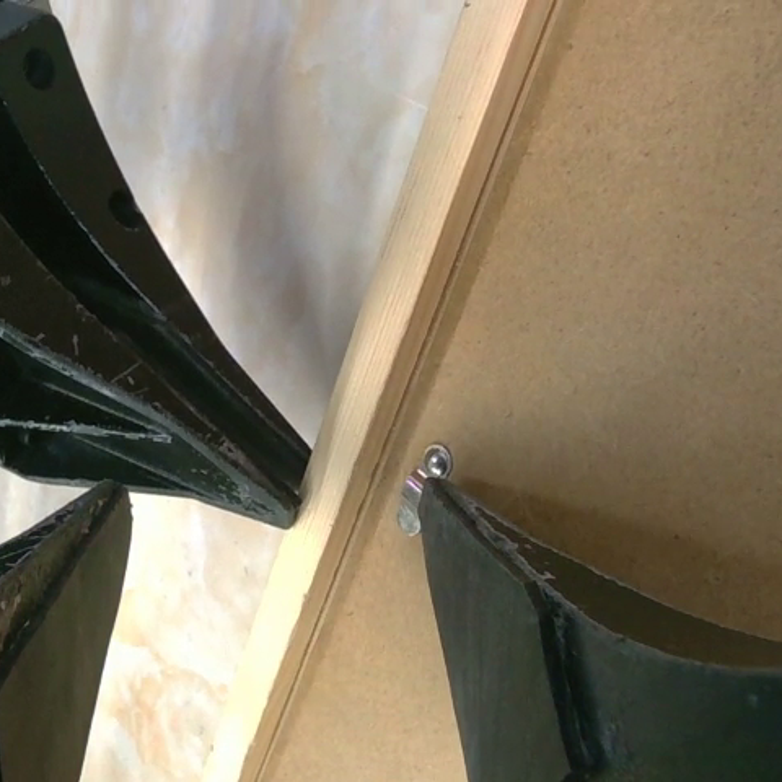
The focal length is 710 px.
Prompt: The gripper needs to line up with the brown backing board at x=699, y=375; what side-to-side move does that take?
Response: right 6.8 centimeters

